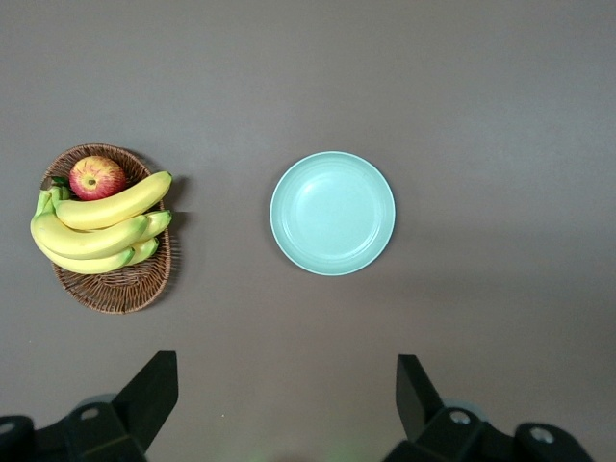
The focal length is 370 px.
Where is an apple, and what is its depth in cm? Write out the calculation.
Position in the image: (94, 177)
Endpoints: (70, 185), (121, 168)
Apparent size = √((121 − 70)² + (185 − 168)²) = 54 px
Real size ≈ 7.6 cm
Depth = focal length × real size / apparent size = 370 × 7.6 / 54 = 52.1 cm
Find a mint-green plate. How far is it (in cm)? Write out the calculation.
Position in the image: (332, 209)
Endpoints: (304, 269), (360, 158)
Apparent size = √((360 − 304)² + (269 − 158)²) = 124 px
Real size ≈ 19.9 cm
Depth = focal length × real size / apparent size = 370 × 19.9 / 124 = 59.4 cm
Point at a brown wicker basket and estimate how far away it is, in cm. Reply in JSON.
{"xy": [122, 291], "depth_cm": 63.8}
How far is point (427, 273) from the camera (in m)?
0.63
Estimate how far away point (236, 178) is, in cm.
61.5
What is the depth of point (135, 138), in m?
0.61
